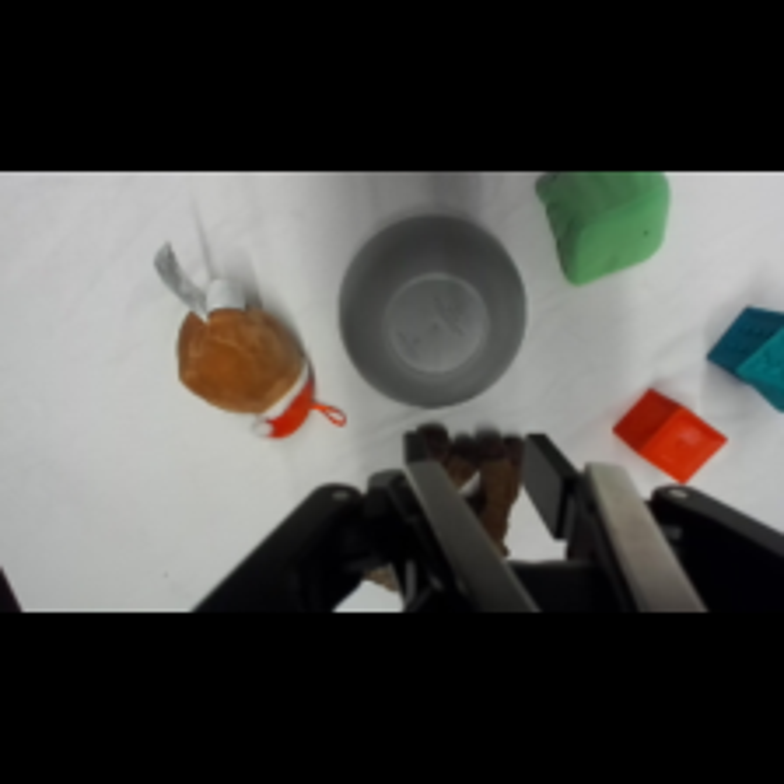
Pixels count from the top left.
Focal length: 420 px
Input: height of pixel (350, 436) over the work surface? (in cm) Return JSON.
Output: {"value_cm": 0.0}
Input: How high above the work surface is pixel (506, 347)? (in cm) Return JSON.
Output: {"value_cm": 4.6}
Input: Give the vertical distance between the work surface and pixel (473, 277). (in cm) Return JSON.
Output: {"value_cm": 5.5}
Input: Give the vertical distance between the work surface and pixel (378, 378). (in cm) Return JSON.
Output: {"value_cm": 5.0}
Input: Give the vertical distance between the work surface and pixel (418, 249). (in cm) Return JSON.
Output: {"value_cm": 4.6}
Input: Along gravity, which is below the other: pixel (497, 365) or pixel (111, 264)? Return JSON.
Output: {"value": "pixel (111, 264)"}
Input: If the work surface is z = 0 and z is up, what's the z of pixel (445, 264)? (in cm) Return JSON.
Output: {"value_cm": 5.4}
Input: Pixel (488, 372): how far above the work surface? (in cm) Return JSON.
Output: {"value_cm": 4.8}
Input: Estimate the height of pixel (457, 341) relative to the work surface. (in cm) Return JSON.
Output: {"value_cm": 6.7}
